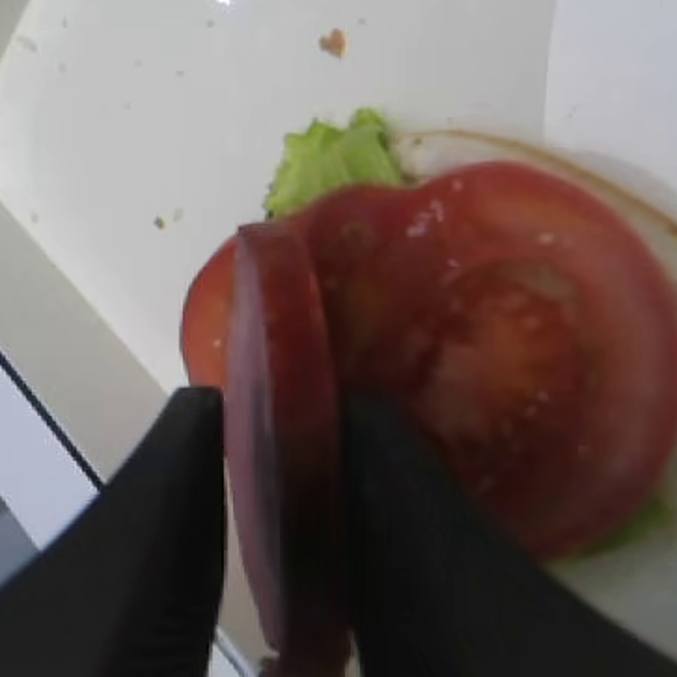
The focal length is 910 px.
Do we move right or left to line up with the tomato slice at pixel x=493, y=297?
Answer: right
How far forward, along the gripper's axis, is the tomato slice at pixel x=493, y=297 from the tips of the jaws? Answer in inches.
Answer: 1.0 inches
